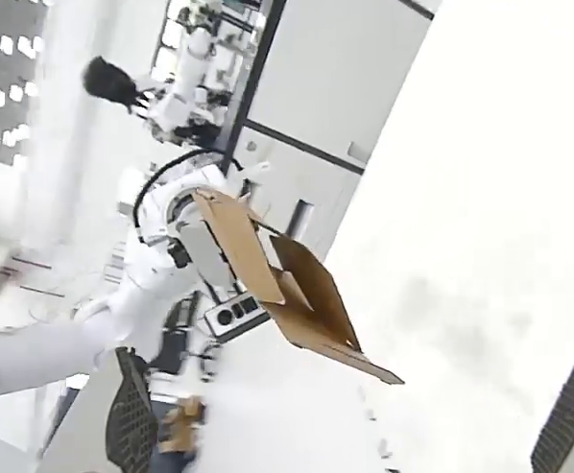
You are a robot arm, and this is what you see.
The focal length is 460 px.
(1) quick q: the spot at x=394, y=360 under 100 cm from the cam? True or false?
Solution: True
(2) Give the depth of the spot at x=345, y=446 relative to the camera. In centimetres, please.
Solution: About 187.2 cm
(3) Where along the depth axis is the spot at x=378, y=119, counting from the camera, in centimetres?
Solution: About 113.4 cm
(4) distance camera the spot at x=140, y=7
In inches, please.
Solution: About 272.6 in
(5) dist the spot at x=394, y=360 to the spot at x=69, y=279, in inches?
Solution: About 275.7 in
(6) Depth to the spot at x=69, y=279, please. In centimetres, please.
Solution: About 685.9 cm
